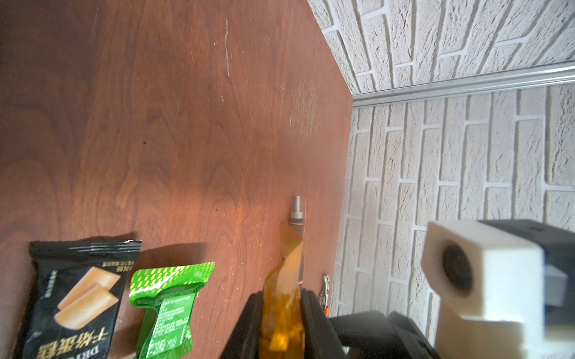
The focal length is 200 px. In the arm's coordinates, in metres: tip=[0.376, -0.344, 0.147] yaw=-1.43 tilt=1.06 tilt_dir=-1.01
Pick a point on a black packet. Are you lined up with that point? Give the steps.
Black packet: pixel (64, 261)
Where the gripper would land if it went straight down: (150, 241)
Gap right in the picture ~ -0.048 m
Gap up in the picture ~ 0.006 m (measured parallel to the ground, though from here the point appears below the landing spot)
Picture right, in the arm's axes = (cos(yaw), sin(yaw)) = (cos(-1.43), sin(-1.43)) = (0.140, -0.990)
Picture up, in the arm's axes = (-sin(yaw), cos(yaw)) = (0.990, 0.140)
Move = gap right * picture right + gap up * picture up = -0.048 * (0.140, -0.990) + 0.006 * (0.990, 0.140) = (-0.001, 0.048) m
New position = tip + move = (0.376, -0.344) + (-0.001, 0.048) = (0.375, -0.296) m
Length of the move = sqrt((-0.001)**2 + 0.048**2) = 0.048 m
Lined up (within 0.02 m)? 0.048 >= 0.02, so no
